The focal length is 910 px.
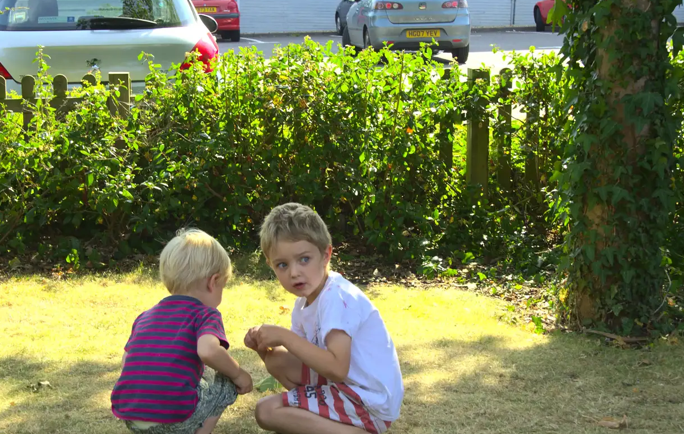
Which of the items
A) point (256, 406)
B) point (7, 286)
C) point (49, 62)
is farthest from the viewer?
point (49, 62)

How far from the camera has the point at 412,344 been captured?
15.6 ft

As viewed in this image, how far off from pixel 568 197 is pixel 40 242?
12.1 feet

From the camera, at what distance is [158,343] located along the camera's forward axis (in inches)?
125

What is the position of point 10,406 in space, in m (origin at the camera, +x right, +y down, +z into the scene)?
(-1.43, 0.82, 3.88)

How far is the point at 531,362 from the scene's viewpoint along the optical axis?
4.45 metres

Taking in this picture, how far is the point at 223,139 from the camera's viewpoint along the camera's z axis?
6131 millimetres

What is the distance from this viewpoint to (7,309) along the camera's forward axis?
5282 mm

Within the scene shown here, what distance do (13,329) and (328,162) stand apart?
2.37 metres

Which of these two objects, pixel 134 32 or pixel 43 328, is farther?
pixel 134 32

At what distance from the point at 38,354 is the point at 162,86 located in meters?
2.38

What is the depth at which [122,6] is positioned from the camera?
7.53m

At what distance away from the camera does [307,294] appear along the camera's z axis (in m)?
3.29

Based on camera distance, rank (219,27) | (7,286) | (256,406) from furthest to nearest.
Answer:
1. (219,27)
2. (7,286)
3. (256,406)

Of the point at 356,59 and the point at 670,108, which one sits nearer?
the point at 670,108

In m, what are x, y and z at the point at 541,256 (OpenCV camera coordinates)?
(1.34, 0.26, 6.09)

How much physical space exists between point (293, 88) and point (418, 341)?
2.15 metres

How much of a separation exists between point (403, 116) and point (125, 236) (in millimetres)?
2109

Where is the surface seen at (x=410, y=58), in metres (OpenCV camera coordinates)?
(0.47, -1.09, 6.25)

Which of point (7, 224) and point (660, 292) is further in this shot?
point (7, 224)

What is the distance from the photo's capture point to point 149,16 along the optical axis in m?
7.50

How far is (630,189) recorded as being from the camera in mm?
4581

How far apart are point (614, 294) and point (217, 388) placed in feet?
7.65
